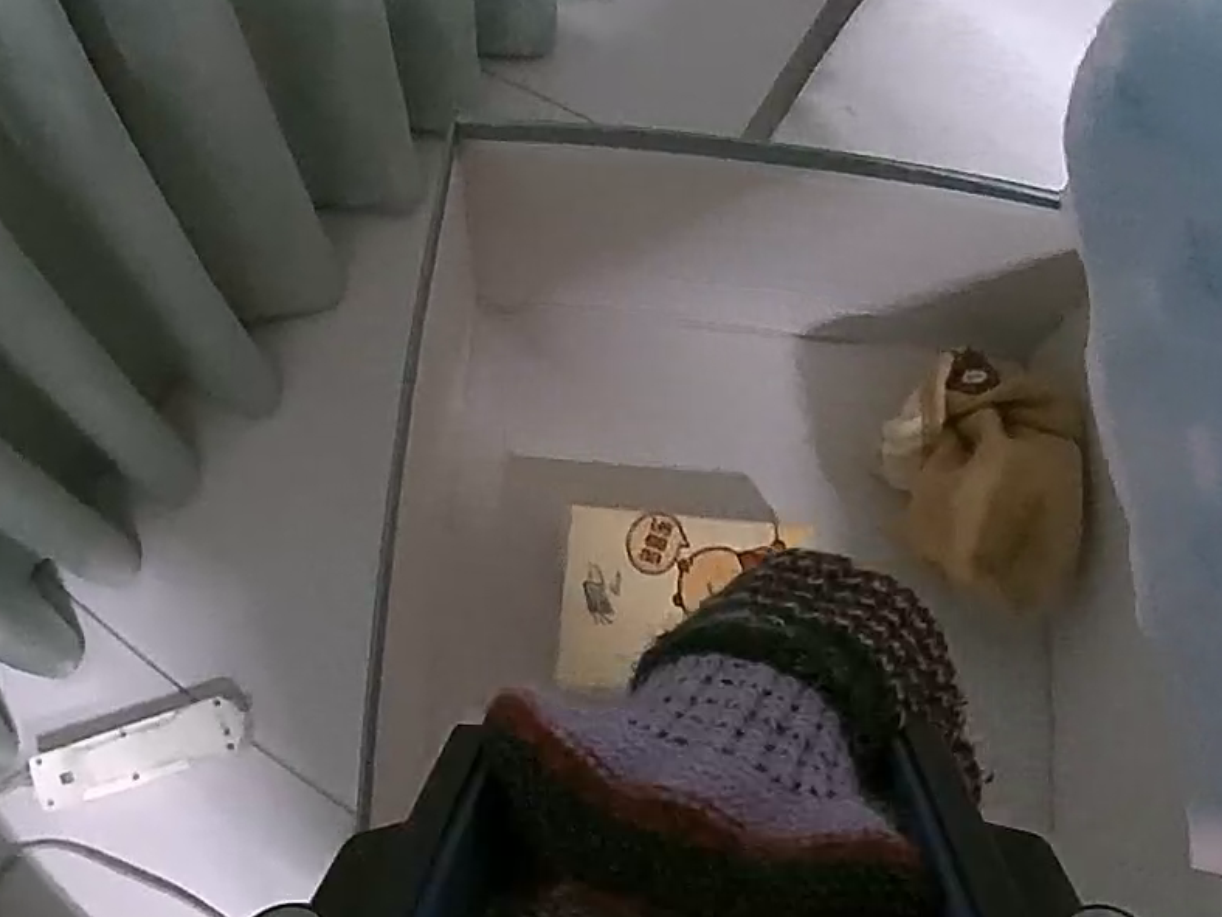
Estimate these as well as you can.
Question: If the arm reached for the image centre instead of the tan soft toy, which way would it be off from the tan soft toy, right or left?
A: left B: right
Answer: A

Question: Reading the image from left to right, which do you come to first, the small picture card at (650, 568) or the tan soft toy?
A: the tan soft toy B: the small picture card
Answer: B

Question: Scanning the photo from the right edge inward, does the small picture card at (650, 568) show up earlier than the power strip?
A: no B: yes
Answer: B

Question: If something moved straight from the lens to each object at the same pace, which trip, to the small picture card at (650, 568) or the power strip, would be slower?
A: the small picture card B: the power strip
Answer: B

